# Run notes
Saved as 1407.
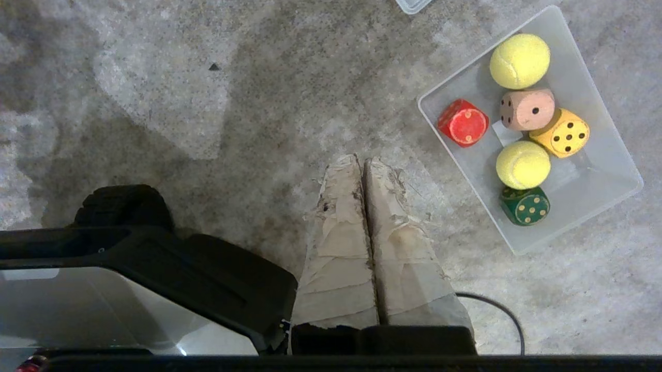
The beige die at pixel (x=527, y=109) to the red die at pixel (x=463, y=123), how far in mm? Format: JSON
{"result_mm": 79}
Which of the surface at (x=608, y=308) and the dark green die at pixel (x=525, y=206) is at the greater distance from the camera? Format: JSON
{"result": "surface at (x=608, y=308)"}
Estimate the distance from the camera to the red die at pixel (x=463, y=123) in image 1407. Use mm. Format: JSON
{"result_mm": 419}
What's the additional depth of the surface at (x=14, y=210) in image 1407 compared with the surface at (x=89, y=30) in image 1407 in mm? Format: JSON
{"result_mm": 103}
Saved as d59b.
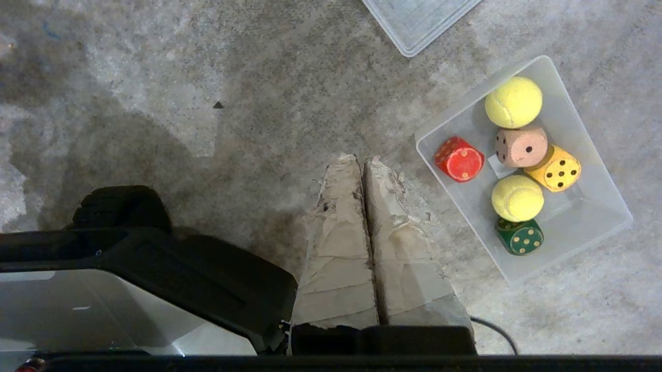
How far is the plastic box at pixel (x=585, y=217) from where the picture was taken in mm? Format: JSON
{"result_mm": 475}
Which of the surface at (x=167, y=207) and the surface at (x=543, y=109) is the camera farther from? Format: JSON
{"result": "surface at (x=167, y=207)"}
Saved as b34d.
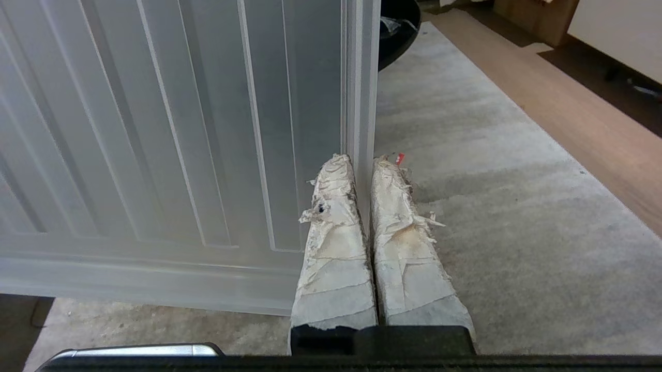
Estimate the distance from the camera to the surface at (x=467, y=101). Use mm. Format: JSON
{"result_mm": 1278}
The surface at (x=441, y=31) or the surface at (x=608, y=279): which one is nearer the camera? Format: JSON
{"result": "surface at (x=608, y=279)"}
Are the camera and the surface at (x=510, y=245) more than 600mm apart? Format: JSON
{"result": true}
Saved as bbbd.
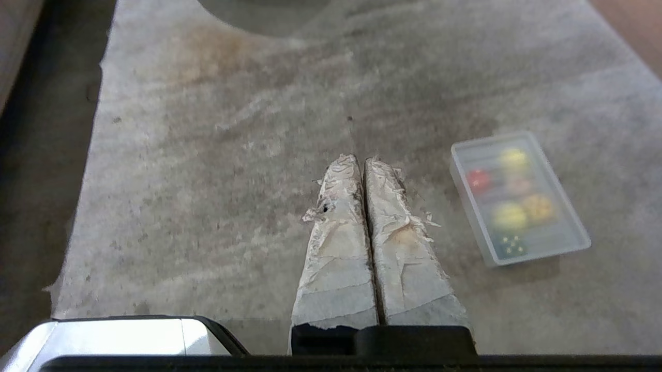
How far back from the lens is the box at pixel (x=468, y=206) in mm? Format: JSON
{"result_mm": 708}
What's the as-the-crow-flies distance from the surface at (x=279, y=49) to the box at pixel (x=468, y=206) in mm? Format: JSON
{"result_mm": 720}
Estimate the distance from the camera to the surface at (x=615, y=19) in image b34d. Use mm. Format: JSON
{"result_mm": 1161}
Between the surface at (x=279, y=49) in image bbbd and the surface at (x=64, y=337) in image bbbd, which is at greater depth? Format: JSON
{"result": "surface at (x=279, y=49) in image bbbd"}
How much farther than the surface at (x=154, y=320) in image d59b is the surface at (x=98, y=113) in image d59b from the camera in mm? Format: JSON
{"result_mm": 177}
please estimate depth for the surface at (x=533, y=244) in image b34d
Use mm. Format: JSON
{"result_mm": 826}
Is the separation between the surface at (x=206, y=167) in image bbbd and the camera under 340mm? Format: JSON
{"result": false}
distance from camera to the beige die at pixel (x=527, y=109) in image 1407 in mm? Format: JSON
{"result_mm": 411}
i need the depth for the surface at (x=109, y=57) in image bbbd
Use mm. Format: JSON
{"result_mm": 1085}
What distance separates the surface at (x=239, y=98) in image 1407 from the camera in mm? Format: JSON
{"result_mm": 474}
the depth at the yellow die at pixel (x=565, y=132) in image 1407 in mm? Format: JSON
{"result_mm": 420}
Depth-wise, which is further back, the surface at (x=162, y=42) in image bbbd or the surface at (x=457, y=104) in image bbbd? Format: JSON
{"result": "surface at (x=162, y=42) in image bbbd"}
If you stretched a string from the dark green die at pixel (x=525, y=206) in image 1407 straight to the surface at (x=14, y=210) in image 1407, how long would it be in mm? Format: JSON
{"result_mm": 801}
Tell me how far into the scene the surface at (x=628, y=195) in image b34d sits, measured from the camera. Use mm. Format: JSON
{"result_mm": 906}
